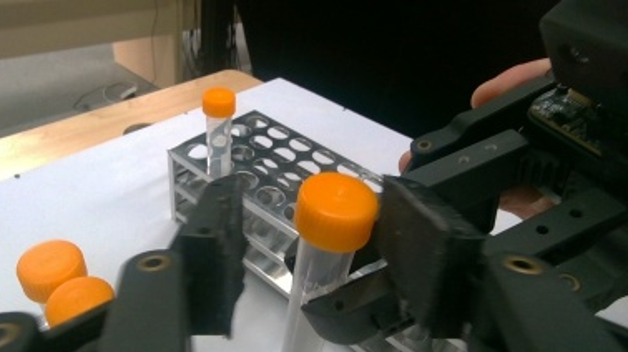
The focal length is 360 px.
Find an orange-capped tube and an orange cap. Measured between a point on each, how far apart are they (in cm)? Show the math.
Orange-capped tube: pixel (83, 293), depth ≈ 11.9 cm
Orange cap: pixel (338, 203), depth ≈ 9.2 cm
Offset across the image ≈ 8.5 cm
Depth offset = 11.9 - 9.2 = 2.7 cm
Straight-line distance = sqrt(offset across the image^2 + depth offset^2) = sqrt(8.5^2 + 2.7^2) = 8.9 cm
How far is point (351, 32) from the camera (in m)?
1.13
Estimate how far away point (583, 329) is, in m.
0.05
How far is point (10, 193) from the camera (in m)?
0.31
